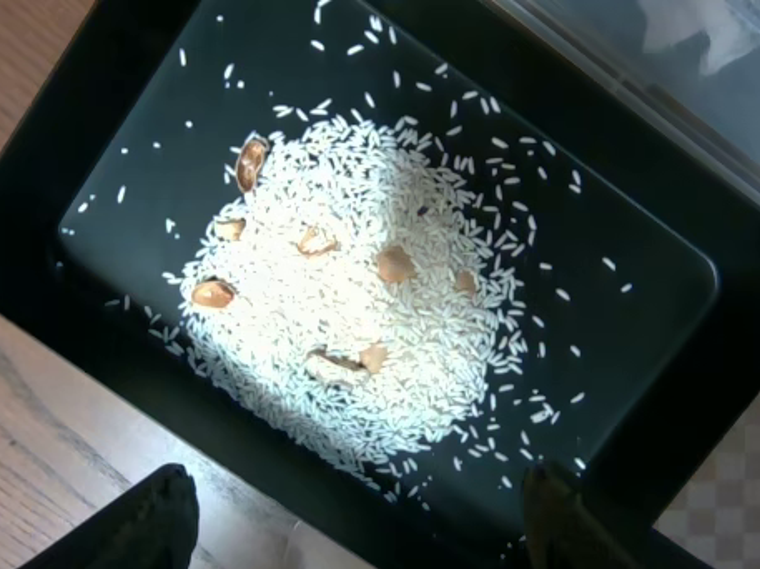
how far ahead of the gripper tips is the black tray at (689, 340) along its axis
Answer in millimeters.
131 millimeters
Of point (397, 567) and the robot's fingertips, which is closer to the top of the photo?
the robot's fingertips
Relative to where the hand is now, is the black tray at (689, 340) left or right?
right
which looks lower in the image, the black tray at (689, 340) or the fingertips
the fingertips
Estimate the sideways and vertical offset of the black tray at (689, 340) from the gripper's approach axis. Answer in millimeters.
145 millimeters right / 45 millimeters down
